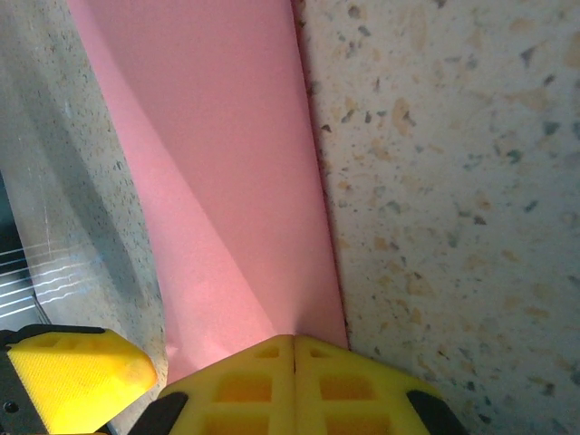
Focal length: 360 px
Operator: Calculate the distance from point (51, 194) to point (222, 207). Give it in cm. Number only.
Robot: 26.2
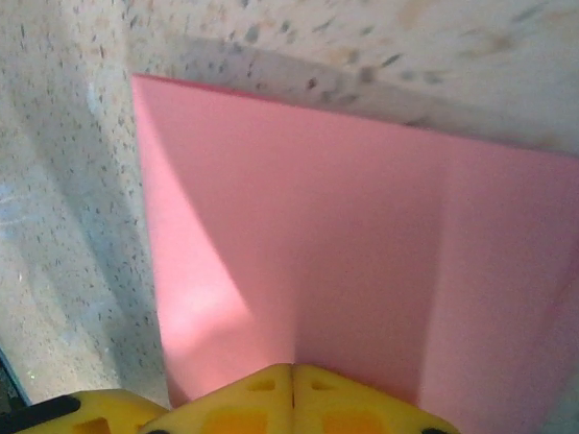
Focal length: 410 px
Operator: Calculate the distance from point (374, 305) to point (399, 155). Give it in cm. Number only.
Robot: 2.8
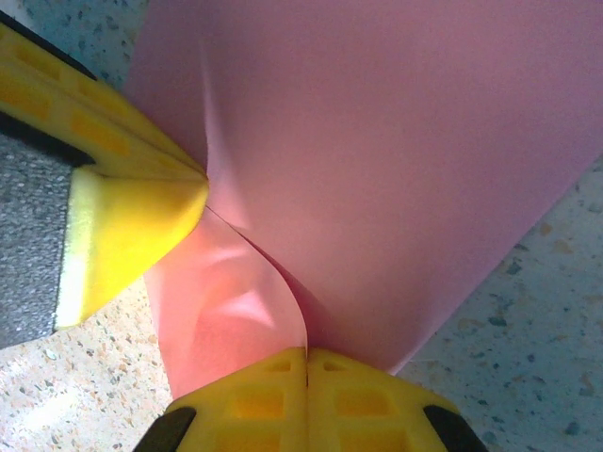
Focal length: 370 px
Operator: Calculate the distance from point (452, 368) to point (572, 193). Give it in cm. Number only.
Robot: 4.3
